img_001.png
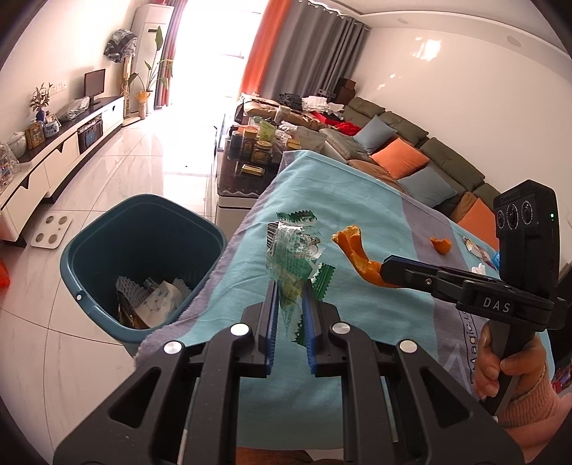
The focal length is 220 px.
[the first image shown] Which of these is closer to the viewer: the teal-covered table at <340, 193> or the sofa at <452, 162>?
The teal-covered table.
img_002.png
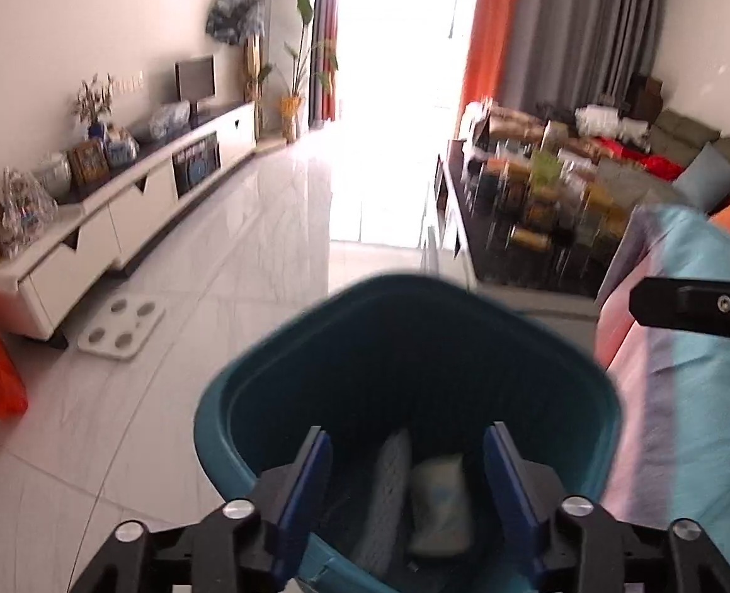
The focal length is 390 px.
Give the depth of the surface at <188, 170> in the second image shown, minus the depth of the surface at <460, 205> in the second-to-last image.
1.1 ft.
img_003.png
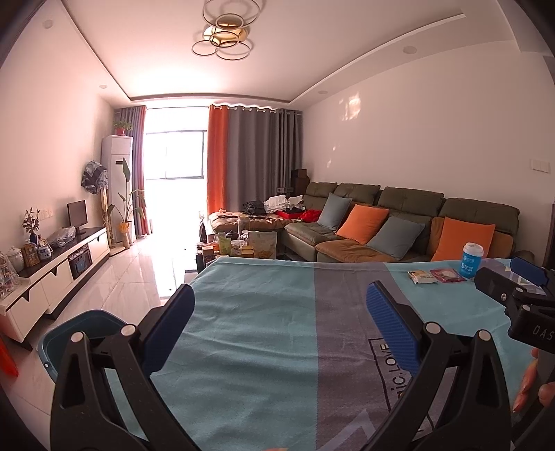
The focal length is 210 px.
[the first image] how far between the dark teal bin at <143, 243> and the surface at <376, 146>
7.4 ft.
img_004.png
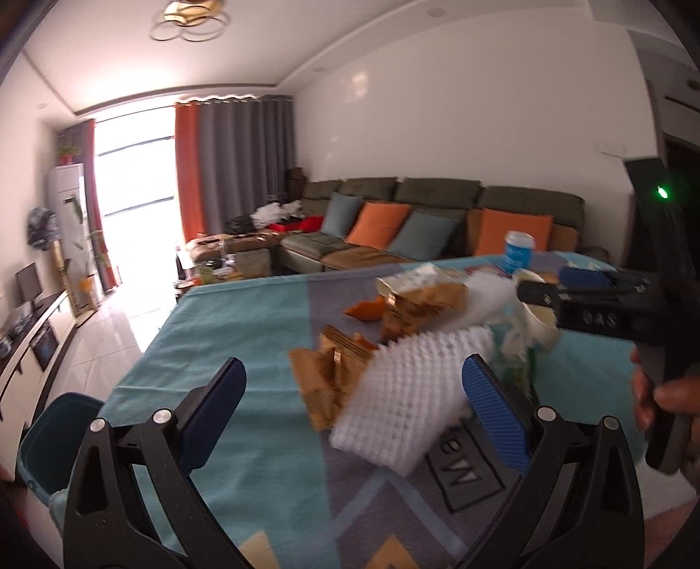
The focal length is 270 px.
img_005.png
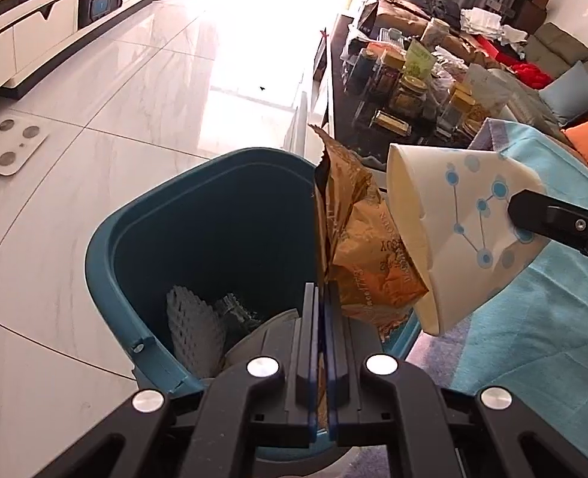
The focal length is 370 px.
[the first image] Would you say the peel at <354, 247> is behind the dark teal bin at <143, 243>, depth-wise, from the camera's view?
Nope.
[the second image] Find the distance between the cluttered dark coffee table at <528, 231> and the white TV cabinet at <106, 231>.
4.4 ft.
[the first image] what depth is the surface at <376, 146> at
6.6 ft.
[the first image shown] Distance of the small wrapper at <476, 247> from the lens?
1.2 ft.
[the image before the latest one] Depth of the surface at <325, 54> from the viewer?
6.9 ft.
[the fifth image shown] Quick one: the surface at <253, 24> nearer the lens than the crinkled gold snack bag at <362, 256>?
Nope.
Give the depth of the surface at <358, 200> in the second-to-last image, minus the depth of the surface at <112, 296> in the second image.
3.5 ft.
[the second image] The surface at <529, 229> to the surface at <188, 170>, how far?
5.0 ft.
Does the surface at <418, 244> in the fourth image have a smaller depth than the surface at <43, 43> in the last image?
Nope.
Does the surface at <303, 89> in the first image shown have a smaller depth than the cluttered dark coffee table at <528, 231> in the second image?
Nope.
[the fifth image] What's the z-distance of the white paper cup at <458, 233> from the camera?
0.5 ft.
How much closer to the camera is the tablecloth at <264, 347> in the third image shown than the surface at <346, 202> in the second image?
5.7 ft.
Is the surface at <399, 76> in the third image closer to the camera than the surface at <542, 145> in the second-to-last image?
Nope.
